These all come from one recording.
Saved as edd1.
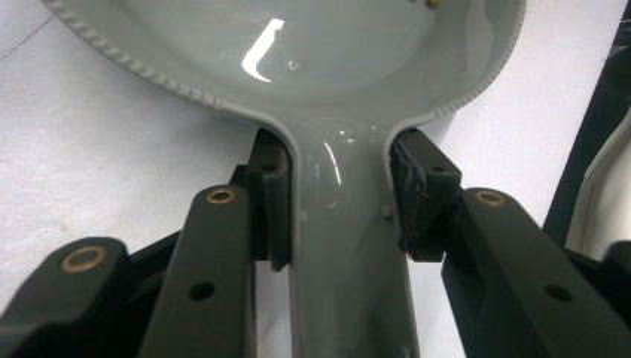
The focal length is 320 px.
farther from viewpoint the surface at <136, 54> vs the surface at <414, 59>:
surface at <414, 59>
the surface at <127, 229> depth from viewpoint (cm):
9.7
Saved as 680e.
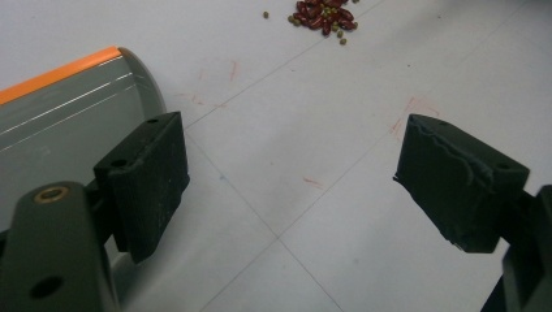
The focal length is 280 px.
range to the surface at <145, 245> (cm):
7.6
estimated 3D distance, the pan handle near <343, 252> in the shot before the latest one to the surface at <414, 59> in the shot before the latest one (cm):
8.6
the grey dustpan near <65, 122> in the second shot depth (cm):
17.7
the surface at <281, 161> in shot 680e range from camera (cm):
18.4
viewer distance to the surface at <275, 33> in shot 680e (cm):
23.0
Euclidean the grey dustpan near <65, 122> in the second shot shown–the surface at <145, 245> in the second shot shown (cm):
14.7
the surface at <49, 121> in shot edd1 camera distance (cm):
9.5
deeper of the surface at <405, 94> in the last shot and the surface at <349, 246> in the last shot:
surface at <405, 94> in the last shot
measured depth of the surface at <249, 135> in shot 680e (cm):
18.9
